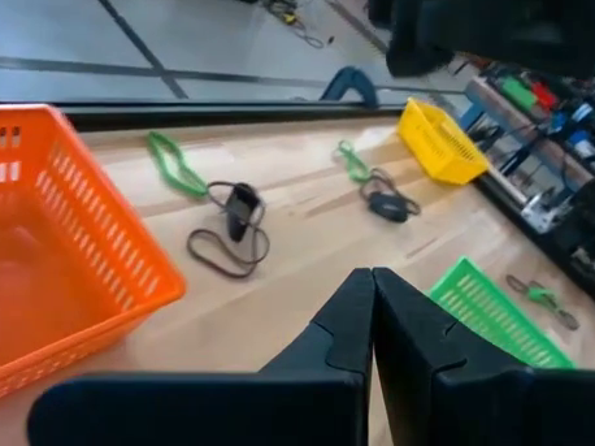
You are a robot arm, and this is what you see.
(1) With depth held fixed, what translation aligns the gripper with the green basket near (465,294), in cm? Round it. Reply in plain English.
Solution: For a straight-on approach to the green basket near (465,294), shift the end effector 12 centimetres right and 16 centimetres down.
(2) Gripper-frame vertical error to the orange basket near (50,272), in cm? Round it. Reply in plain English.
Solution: The TCP, moving up or down in the end effector's frame to center on the orange basket near (50,272), needs to go 6 centimetres down.
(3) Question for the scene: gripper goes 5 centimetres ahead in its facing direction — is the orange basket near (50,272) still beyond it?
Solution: yes
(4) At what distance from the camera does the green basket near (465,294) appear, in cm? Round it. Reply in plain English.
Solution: Looking through the camera, the green basket near (465,294) is about 42 centimetres away.
